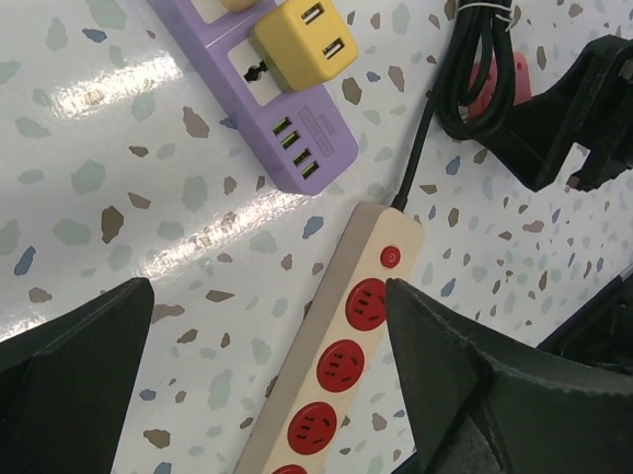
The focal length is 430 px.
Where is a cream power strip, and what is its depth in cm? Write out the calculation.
Pixel: (343, 326)
Edge pixels: (298, 333), (367, 365)
Size in the image = sqrt((367 - 298)^2 + (365 - 333)^2) = 76 px
Actual size: about 5.2 cm
Depth = focal length * actual size / size in the image = 430 * 5.2 / 76 = 29.4 cm
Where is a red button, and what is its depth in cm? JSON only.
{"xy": [391, 254], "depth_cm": 28.8}
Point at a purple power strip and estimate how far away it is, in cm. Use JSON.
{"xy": [311, 112], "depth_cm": 24.8}
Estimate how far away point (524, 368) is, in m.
0.072
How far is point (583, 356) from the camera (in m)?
0.448
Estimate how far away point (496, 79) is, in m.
0.313
